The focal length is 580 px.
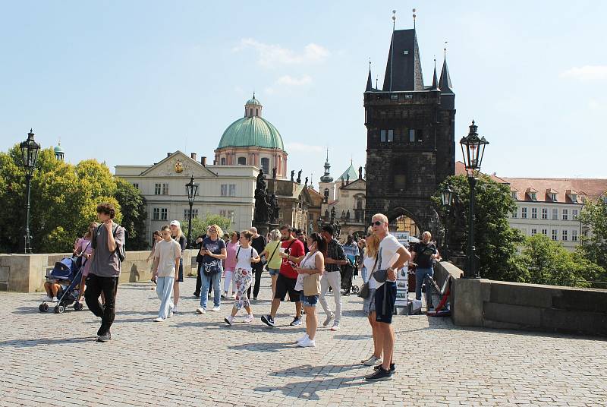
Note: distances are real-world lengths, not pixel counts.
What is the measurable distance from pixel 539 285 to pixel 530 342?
1.56 metres

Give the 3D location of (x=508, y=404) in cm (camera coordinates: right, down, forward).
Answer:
(187, 183, 529)

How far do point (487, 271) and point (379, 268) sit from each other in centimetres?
4307

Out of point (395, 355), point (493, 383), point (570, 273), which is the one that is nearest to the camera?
point (493, 383)

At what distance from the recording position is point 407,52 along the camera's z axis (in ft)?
218

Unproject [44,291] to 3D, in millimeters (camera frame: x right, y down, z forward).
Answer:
(-6214, 2102, 13930)

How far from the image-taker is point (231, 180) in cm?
6950

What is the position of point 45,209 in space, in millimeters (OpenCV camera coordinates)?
(-21377, 534, 48062)

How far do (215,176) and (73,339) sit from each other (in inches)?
2447

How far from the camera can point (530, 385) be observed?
5965 mm

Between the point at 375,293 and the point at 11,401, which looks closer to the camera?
the point at 11,401

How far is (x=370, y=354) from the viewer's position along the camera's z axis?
7.74 m

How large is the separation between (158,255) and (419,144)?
54688 millimetres

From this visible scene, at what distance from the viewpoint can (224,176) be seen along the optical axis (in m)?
69.6

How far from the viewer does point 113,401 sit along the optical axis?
5.16m

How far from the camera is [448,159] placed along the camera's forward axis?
2611 inches

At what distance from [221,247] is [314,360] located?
16.7 ft

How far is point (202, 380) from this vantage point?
6008 millimetres

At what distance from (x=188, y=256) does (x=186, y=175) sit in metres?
49.4

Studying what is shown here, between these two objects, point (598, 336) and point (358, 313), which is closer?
point (598, 336)

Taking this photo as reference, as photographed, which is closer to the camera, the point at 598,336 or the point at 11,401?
the point at 11,401

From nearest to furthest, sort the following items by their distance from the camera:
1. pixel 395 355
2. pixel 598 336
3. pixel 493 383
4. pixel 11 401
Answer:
1. pixel 11 401
2. pixel 493 383
3. pixel 395 355
4. pixel 598 336

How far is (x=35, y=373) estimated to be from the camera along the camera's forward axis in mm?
6016
